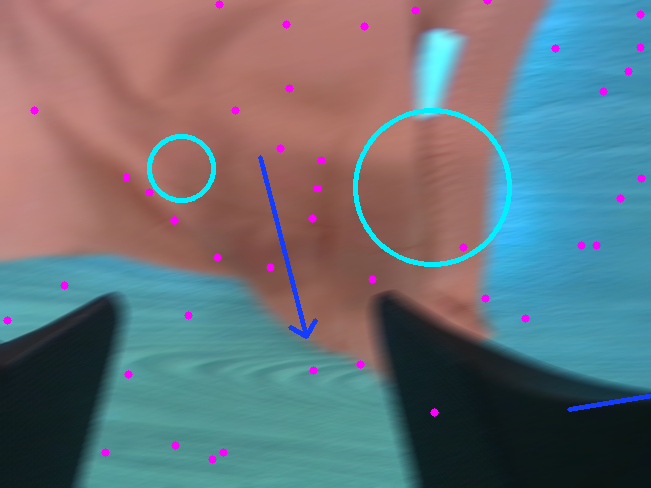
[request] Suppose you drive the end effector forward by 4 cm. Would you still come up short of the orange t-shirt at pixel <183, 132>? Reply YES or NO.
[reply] YES
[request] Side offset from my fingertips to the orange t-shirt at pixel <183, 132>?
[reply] left by 3 cm
